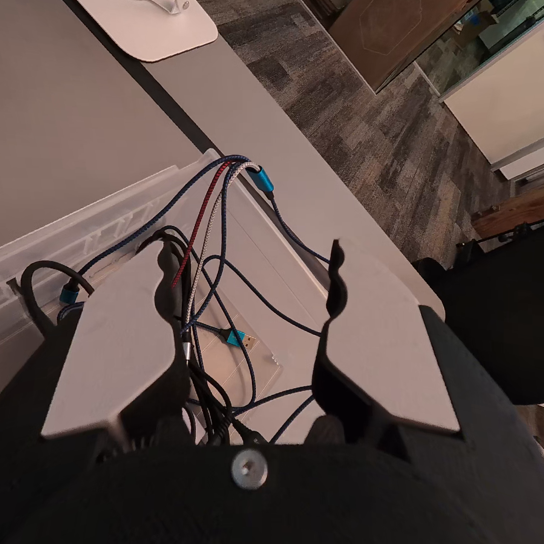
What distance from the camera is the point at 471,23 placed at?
4.049 meters

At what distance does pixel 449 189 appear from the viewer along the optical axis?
2.577 meters

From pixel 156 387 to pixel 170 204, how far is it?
0.525 ft

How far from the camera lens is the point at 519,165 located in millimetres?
3281

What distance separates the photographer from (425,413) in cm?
6.6

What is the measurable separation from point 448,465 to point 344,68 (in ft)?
8.781

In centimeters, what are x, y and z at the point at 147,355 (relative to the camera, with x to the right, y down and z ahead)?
(-3.1, 2.0, 7.4)

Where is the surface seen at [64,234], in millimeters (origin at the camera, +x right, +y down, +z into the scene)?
(-109, -20, 150)

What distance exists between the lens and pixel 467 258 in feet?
6.922

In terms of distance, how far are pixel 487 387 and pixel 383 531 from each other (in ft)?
0.138

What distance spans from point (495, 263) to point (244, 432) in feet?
1.933

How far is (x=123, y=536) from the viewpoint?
44mm

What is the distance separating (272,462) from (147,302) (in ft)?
0.189

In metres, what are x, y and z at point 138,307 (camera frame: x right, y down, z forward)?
(-0.040, 0.010, 0.088)

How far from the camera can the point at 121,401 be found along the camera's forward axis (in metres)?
0.064

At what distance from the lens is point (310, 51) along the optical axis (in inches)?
78.77

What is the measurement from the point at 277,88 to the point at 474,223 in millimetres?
1962

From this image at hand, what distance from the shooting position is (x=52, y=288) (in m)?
0.195
